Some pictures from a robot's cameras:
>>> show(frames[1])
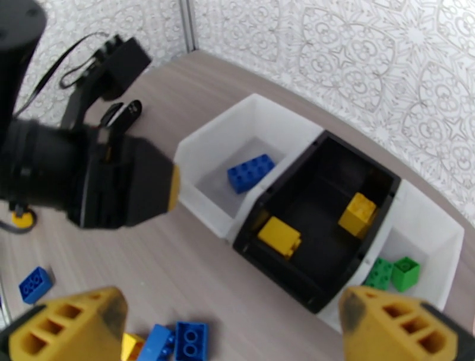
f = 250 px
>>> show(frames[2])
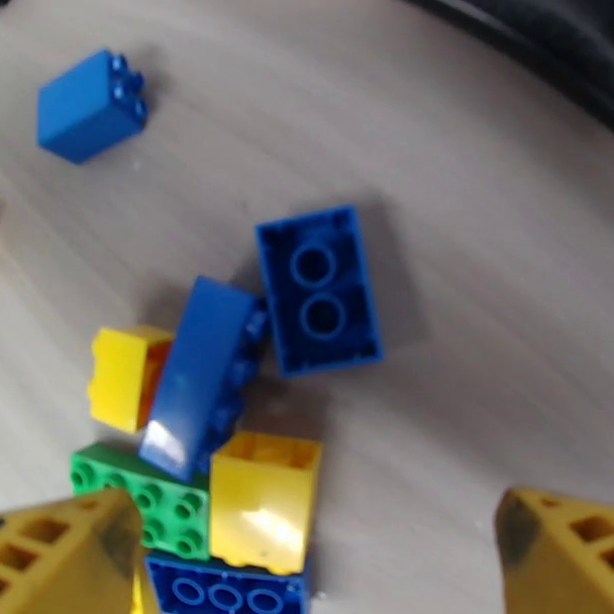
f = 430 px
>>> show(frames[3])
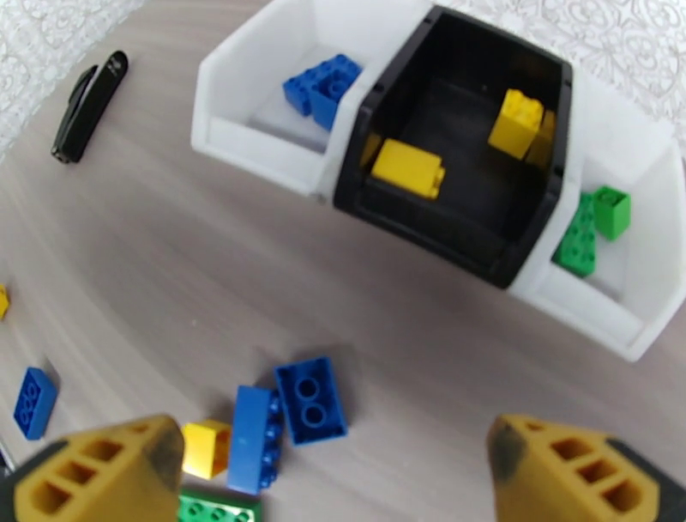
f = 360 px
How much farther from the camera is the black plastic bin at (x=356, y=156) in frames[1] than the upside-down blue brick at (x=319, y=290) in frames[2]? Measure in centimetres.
14.3 centimetres.

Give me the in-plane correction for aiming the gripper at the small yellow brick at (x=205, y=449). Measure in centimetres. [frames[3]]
Left: 8.0 centimetres, down: 9.0 centimetres.

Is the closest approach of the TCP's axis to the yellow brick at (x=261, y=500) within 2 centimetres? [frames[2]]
No.

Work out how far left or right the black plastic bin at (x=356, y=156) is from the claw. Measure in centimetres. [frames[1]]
Right: 14.6 centimetres.

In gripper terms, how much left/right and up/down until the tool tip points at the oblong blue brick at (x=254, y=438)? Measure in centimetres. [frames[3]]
Left: 4.9 centimetres, down: 8.1 centimetres.

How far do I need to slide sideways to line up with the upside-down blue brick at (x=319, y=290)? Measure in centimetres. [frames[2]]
Left: 0.3 centimetres.

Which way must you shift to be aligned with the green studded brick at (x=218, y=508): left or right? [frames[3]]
Left.

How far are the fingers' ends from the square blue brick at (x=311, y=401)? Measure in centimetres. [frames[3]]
Approximately 10.9 centimetres.

